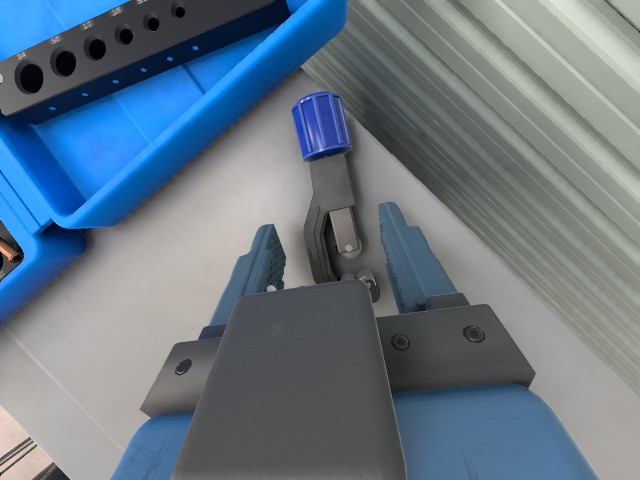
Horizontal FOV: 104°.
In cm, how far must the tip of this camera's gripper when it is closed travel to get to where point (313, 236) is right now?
1.2

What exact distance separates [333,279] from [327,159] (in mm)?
80

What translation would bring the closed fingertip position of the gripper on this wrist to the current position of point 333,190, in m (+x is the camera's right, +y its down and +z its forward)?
(0.003, -0.027, 0.001)

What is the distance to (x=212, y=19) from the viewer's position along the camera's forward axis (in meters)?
0.151

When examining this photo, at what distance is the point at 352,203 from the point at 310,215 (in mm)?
28

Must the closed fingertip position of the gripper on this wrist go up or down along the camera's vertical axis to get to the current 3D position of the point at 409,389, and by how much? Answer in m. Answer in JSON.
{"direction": "down", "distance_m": 0.038}

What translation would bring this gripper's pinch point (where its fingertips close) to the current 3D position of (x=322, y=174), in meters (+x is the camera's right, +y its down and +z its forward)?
(-0.004, -0.036, 0.000)

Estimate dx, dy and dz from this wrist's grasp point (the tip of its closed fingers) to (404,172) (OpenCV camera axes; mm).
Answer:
(54, -43, 19)

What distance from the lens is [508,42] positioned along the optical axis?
0.262 metres

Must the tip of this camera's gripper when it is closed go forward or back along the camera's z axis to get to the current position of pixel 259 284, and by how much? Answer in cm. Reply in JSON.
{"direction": "back", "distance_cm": 4.6}

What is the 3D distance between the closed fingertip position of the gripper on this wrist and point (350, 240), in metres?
0.017

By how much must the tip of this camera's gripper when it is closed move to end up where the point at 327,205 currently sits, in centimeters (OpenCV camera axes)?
(-0.1, -1.7, 0.3)

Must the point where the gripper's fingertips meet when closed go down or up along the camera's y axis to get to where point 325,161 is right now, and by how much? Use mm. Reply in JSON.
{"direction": "up", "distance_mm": 44}

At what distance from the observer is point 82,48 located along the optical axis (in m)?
0.162

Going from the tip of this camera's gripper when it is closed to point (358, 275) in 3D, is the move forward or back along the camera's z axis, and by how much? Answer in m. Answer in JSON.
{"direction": "forward", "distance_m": 0.020}

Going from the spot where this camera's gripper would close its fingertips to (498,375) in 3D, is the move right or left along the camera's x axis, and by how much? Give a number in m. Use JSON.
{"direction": "right", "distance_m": 0.033}

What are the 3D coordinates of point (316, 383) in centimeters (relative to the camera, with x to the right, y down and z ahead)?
(-0.1, 2.2, 3.9)

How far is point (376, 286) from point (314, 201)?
6.9 cm

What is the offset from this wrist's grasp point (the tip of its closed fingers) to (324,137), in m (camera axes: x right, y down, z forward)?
(-0.003, -0.056, -0.010)

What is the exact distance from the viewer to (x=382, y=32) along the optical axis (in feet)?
1.303
